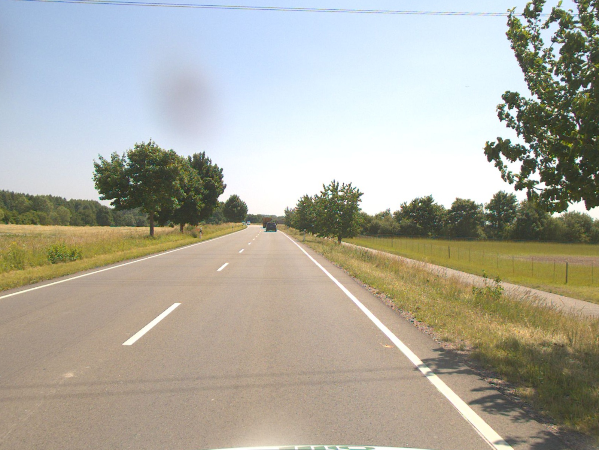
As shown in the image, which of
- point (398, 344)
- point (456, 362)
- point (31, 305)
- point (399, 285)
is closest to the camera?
point (456, 362)

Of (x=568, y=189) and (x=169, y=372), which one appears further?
(x=568, y=189)

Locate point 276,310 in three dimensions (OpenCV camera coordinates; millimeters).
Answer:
(-402, 1438, 10653)

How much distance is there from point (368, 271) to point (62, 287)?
32.6 feet

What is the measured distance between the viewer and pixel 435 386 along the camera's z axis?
5.81 meters

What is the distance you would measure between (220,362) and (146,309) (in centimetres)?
441

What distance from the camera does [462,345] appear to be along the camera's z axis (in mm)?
7827

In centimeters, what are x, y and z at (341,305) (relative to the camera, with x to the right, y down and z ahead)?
(79, 145, 1147)

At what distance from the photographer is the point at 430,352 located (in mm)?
7357

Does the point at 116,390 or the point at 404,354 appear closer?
the point at 116,390

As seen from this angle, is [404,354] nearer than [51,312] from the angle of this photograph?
Yes

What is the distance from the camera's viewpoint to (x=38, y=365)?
6498 millimetres

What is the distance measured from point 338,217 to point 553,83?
4320 cm

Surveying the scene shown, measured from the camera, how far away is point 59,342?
7.73 metres

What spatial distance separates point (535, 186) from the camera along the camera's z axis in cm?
870

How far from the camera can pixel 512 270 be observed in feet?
117

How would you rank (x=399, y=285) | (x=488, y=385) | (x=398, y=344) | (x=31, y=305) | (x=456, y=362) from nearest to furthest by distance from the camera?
(x=488, y=385)
(x=456, y=362)
(x=398, y=344)
(x=31, y=305)
(x=399, y=285)

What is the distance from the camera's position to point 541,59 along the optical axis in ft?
26.5

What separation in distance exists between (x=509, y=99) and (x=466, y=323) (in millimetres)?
3410

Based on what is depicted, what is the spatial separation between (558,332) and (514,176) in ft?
8.08

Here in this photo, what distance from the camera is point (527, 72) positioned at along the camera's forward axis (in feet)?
27.7

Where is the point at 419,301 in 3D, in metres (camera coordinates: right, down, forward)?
(2.50, 1.52, 12.62)

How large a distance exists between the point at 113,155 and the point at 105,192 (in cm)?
288
